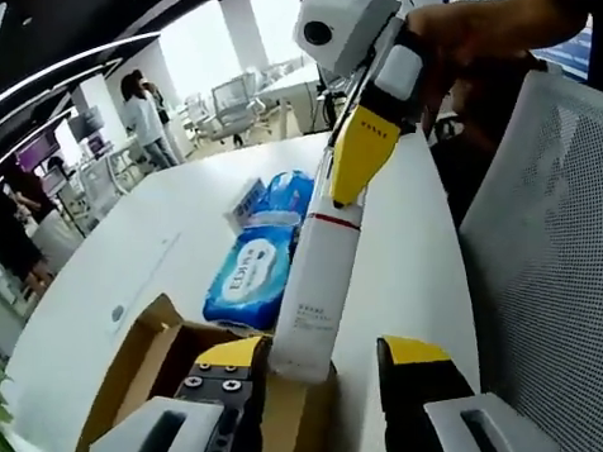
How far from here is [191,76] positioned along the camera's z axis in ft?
15.124

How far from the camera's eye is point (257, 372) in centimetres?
8.6

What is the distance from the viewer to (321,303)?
11.9 centimetres

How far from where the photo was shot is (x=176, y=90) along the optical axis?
4785 millimetres

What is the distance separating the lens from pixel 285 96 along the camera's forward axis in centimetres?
217.5

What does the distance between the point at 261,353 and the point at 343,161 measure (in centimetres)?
9.3

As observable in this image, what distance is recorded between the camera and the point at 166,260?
0.522 meters

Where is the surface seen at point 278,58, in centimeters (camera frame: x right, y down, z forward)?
(-50.2, -313.7, 433.7)

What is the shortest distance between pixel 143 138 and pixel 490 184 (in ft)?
10.793

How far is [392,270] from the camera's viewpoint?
1.135 feet

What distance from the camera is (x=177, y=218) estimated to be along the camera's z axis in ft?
2.151

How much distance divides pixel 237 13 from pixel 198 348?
563.7cm

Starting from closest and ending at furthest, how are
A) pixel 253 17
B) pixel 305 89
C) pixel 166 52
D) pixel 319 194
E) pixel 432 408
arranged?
1. pixel 432 408
2. pixel 319 194
3. pixel 305 89
4. pixel 253 17
5. pixel 166 52

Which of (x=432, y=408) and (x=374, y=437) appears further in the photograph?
(x=374, y=437)

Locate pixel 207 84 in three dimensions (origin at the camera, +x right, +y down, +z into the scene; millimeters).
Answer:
(-1992, -2875, 4703)

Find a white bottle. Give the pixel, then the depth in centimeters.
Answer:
(317,290), 12.1 centimeters

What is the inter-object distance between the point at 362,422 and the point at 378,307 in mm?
144

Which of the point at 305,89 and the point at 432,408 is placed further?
the point at 305,89
